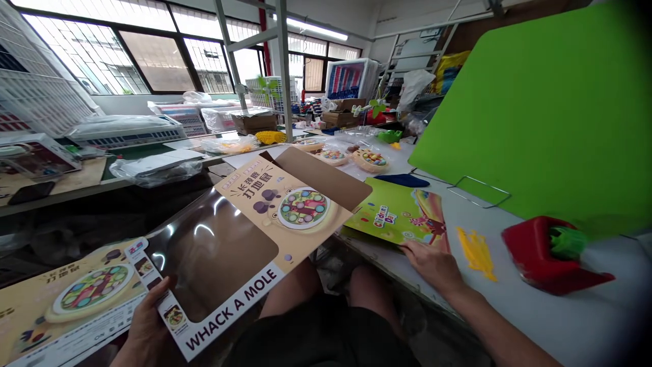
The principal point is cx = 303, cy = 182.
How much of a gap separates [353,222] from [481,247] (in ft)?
1.107

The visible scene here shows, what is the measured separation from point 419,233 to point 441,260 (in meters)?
0.170

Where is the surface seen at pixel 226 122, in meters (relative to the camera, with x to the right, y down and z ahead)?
(-0.982, -1.011, 2.027)

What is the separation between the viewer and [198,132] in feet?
11.281

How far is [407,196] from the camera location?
1.968ft

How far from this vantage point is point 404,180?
2.156ft

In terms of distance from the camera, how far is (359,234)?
1.453ft

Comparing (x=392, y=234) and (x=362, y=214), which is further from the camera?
(x=362, y=214)

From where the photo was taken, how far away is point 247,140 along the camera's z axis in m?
0.989

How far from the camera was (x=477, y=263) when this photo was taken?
0.374m

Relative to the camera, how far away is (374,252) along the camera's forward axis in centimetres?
40.0

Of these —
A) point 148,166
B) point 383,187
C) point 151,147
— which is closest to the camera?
point 383,187

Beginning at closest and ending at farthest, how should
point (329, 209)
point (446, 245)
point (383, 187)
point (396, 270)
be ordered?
point (329, 209) < point (396, 270) < point (446, 245) < point (383, 187)

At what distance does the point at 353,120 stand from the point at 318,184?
4.875 feet

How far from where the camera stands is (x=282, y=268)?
0.843 ft

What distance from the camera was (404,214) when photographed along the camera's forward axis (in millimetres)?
518

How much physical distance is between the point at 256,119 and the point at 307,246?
1367 mm

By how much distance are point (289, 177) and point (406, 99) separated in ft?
7.988

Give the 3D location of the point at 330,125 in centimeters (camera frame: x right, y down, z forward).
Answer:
(26.7, -72.3, 152.5)

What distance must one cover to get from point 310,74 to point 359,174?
19.048 feet

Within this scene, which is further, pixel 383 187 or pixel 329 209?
pixel 383 187

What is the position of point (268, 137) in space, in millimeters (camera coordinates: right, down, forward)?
(-245, -427, 1125)

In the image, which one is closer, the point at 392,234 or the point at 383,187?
the point at 392,234
